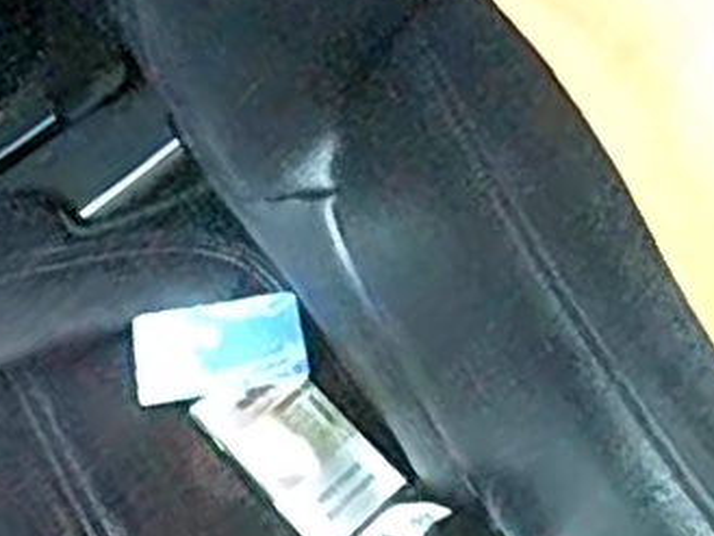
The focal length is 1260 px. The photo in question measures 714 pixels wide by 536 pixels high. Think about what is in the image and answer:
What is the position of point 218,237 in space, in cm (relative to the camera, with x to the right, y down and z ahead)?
(-7.4, -1.6, 67.5)

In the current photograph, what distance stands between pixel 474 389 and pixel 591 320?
9.0 cm

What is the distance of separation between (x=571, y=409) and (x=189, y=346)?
0.753ft

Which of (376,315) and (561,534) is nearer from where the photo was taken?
(561,534)

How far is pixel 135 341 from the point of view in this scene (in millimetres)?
663

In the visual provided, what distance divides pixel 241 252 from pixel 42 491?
156 millimetres

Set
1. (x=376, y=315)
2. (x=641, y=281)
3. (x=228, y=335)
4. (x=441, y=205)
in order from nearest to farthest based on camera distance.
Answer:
(x=641, y=281) → (x=441, y=205) → (x=376, y=315) → (x=228, y=335)

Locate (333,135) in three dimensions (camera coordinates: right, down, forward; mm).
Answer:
(-11, -60, 574)

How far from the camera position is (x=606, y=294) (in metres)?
0.477

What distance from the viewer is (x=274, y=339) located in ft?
2.149

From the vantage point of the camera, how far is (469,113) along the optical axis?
500 mm

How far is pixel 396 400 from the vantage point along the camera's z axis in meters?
0.604

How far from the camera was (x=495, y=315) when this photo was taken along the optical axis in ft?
1.736

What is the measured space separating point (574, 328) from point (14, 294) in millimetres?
317

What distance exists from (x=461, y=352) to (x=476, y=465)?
52 mm

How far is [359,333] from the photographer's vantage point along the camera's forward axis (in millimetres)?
612

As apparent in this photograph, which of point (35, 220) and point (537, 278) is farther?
point (35, 220)

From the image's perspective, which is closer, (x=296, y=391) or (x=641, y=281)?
(x=641, y=281)

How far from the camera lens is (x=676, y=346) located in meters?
0.463

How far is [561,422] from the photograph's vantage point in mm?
517

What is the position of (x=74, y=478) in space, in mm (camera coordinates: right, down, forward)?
(-139, 104, 637)

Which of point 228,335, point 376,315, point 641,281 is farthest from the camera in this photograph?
point 228,335

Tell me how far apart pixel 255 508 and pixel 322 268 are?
12.5 centimetres
